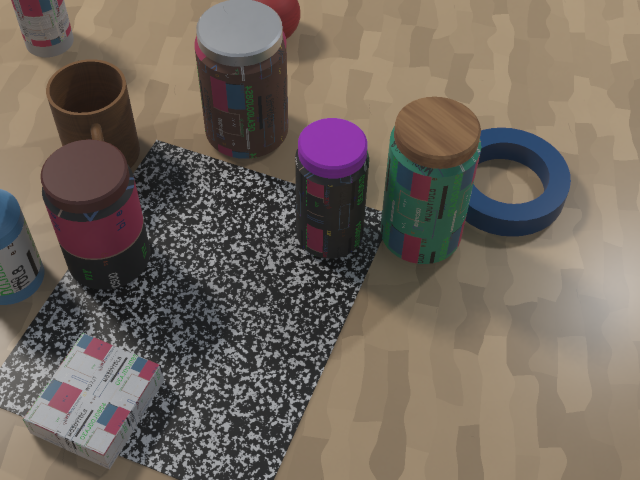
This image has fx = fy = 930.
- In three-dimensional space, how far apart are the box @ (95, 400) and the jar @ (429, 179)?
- 0.316 m.
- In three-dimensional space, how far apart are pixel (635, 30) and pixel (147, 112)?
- 0.544 m.
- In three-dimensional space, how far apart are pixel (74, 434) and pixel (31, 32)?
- 0.463 m.
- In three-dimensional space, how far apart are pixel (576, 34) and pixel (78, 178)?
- 0.587 m.
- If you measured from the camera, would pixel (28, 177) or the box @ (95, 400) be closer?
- The box @ (95, 400).
